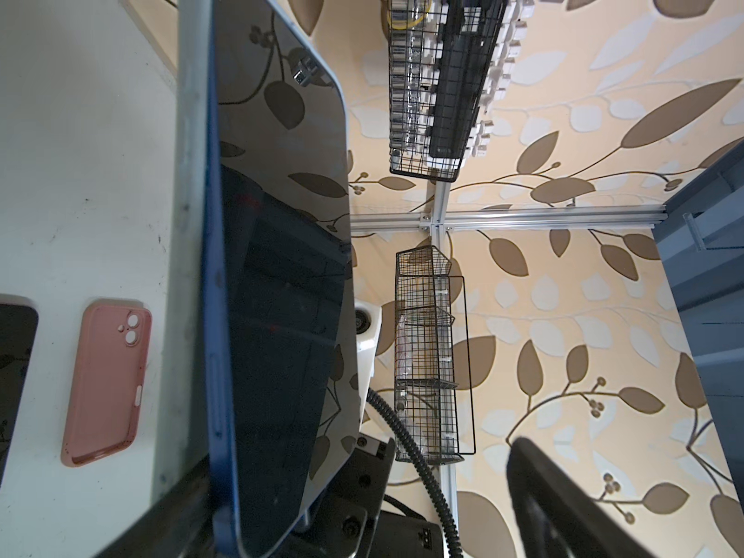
i wonder if the pink phone case seen at (113,345) is wider than 2.3 in Answer: yes
